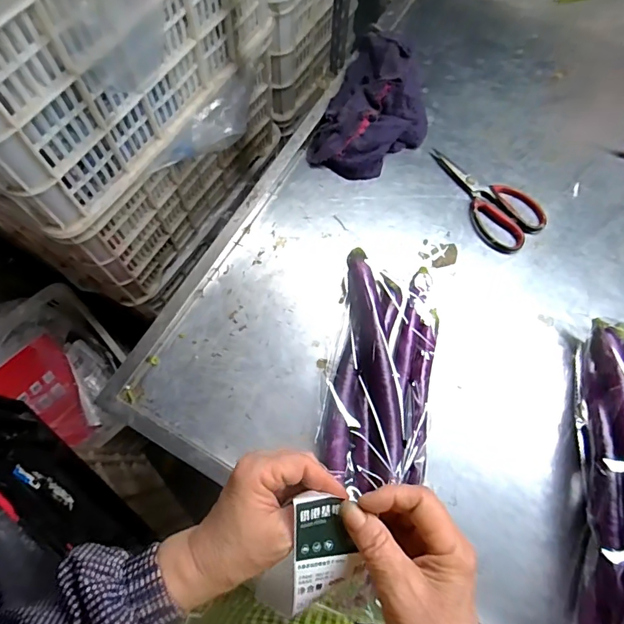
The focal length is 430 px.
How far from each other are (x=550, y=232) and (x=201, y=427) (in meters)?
0.539

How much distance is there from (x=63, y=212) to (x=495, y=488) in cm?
70.9

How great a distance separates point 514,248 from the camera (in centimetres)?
59.9

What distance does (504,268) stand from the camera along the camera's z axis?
0.595 metres

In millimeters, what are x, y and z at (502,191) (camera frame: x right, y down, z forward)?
(274, -174, 617)

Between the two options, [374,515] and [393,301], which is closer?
[374,515]

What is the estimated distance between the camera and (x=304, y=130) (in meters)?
0.636

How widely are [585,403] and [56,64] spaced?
74.7 cm

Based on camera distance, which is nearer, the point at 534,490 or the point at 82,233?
the point at 534,490

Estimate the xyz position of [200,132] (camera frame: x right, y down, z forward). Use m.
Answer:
(-0.196, -0.314, 0.751)

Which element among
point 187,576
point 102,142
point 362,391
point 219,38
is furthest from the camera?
point 219,38

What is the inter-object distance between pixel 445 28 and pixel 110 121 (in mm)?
571

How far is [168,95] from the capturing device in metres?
0.712

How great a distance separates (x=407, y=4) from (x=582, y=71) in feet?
1.043

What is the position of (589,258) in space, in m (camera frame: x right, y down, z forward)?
(0.388, -0.074, 0.599)

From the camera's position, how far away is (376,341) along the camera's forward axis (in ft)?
1.633

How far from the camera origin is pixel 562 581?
461mm

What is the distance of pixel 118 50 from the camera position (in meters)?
0.575

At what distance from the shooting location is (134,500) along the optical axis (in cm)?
99.8

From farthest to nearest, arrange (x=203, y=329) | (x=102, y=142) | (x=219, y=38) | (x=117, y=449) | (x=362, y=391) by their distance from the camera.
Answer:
(x=117, y=449), (x=219, y=38), (x=102, y=142), (x=203, y=329), (x=362, y=391)

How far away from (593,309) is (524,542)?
12.17 inches

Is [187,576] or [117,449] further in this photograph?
[117,449]

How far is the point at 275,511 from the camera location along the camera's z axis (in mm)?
305
